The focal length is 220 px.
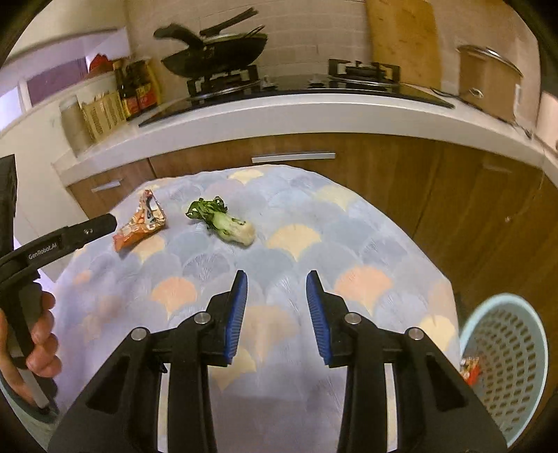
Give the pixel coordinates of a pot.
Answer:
(488,80)

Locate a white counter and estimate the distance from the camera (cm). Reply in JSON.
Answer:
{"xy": [314, 112], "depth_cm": 29.0}

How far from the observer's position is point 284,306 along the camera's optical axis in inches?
7.37

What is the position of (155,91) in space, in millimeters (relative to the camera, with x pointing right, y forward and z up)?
(-530, 676, 582)

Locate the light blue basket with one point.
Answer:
[506, 362]

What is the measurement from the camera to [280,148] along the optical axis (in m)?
0.35

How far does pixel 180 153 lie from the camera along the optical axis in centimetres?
36.3

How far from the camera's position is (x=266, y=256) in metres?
0.23

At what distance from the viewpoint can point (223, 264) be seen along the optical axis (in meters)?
0.23

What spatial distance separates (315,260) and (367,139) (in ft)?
0.78

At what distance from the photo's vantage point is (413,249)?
0.21m

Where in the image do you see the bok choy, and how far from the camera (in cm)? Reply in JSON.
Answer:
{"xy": [225, 221], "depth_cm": 23.9}

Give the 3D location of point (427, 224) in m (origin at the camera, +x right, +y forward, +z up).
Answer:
(0.374, 0.444, 0.007)

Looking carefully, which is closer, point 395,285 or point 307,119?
point 395,285

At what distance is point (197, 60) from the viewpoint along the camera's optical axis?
0.37 meters

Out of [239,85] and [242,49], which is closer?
[242,49]

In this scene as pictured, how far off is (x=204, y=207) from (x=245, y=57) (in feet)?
1.48

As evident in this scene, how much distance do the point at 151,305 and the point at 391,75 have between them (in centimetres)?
75.6

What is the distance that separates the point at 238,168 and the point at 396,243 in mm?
277

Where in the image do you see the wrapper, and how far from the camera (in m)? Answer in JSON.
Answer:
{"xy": [141, 223], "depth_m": 0.282}

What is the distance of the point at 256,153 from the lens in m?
0.36
